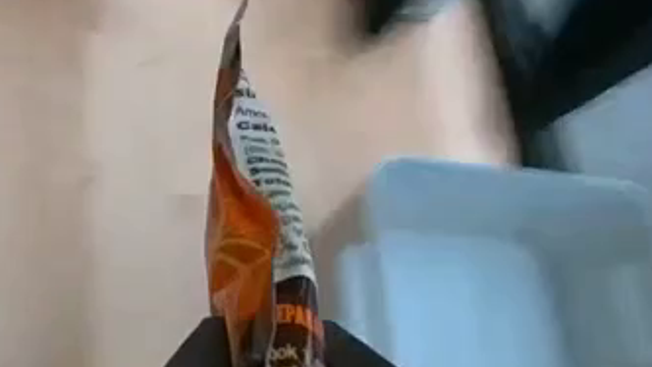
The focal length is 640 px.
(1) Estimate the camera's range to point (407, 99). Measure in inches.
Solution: 17.9 inches
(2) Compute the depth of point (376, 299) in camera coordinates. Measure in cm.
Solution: 28.4 centimetres
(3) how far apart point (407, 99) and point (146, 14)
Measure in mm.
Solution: 184 millimetres
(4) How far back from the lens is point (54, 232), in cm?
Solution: 29.6 centimetres
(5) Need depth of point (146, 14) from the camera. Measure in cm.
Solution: 37.5 centimetres
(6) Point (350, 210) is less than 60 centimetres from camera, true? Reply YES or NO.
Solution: YES
